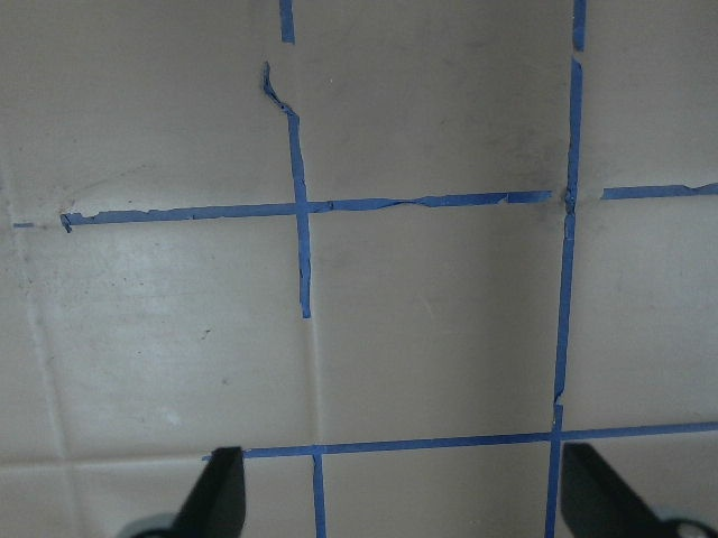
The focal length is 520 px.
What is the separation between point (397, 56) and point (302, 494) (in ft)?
1.401

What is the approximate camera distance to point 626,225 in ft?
1.541

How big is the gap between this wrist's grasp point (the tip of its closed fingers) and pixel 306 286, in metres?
0.322

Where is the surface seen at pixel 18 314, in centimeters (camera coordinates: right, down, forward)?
(-31.5, 4.4, 46.8)

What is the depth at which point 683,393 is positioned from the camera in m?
0.514

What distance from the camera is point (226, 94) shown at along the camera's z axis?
429mm

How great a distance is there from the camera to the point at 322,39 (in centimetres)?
42.2

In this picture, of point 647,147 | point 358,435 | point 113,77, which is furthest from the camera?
point 358,435

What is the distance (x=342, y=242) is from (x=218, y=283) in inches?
4.67

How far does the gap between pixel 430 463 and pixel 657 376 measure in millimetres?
240

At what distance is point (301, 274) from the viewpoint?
0.469 m

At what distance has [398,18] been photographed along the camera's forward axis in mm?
420

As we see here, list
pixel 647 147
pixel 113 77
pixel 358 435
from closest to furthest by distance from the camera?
pixel 113 77 → pixel 647 147 → pixel 358 435

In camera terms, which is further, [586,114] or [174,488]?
[174,488]

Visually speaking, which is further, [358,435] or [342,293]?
[358,435]

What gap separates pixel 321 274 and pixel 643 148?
0.305 meters

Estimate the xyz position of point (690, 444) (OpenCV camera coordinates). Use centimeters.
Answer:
(33.3, 18.4, 52.9)

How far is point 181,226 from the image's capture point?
1.492 ft

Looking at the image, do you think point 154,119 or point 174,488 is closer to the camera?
point 154,119

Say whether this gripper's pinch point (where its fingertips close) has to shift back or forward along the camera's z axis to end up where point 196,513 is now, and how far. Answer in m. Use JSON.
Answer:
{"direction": "back", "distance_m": 0.049}

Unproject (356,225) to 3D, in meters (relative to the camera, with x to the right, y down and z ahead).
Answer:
(-0.009, -0.035, 0.460)

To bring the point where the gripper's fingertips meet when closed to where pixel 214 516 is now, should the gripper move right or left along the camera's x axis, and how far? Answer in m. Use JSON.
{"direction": "left", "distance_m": 0.045}

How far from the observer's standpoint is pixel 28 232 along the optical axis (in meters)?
0.451

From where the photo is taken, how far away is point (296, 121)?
0.437m

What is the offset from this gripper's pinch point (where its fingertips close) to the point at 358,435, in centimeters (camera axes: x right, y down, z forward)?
(-1.8, 10.8, 35.2)

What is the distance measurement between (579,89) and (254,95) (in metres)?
0.274

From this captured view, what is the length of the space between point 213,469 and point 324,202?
0.341m
